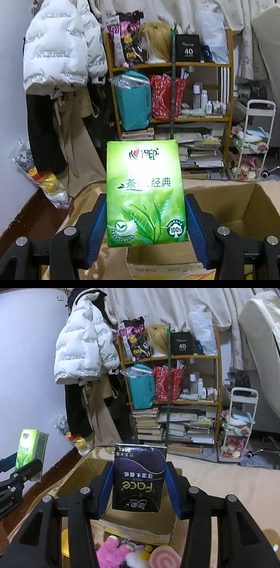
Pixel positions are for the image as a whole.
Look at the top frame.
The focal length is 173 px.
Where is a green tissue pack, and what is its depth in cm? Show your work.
Position in the image: (145, 192)
Edge pixels: (106, 194), (183, 192)
Apparent size = sqrt((183 - 106)^2 + (194 - 192)^2) = 77 px
Real size: about 4.9 cm
Depth = focal length * real size / apparent size = 173 * 4.9 / 77 = 11.0 cm
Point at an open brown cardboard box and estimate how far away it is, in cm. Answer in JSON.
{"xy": [247, 209], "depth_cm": 31.7}
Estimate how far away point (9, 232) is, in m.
0.71
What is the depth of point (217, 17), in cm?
69.3
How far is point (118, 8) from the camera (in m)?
0.81
